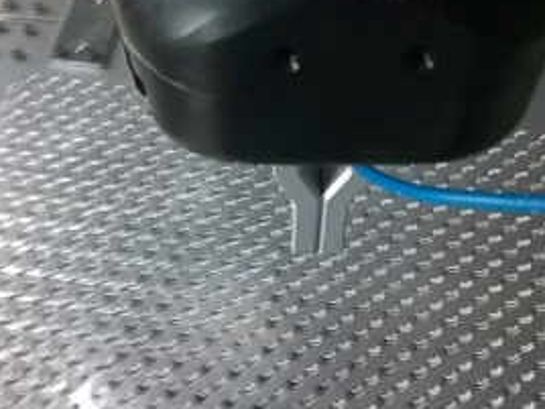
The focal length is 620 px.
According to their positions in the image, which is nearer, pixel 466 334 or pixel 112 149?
pixel 466 334

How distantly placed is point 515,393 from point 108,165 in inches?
13.63

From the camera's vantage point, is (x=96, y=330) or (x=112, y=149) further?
(x=112, y=149)

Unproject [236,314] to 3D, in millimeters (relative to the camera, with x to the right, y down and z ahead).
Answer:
(-25, 78, 438)

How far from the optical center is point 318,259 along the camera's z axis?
45.4 cm

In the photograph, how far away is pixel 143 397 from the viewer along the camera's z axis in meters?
0.413

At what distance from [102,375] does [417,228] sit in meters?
0.250

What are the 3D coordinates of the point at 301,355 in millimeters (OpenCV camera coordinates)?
(20, 103, 421)

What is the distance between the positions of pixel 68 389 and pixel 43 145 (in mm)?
209

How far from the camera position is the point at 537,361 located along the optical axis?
41.0cm

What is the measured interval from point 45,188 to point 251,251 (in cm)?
17.7

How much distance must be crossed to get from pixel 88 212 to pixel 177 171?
0.252 feet

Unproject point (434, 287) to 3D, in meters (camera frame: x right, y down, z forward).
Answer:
(0.115, 0.060, 0.441)

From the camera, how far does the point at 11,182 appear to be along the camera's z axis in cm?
50.2

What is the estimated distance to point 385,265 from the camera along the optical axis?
45.0cm

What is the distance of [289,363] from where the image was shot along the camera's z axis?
41.9 cm

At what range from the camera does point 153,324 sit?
0.437m

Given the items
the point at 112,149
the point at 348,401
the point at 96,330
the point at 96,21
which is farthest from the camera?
the point at 96,21

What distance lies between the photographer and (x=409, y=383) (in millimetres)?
409

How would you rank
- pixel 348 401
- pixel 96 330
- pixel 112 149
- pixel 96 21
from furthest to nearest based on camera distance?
pixel 96 21, pixel 112 149, pixel 96 330, pixel 348 401

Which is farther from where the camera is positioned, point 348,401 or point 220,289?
point 220,289

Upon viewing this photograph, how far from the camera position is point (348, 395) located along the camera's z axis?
1.334 feet

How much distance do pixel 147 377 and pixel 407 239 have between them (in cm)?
21.1
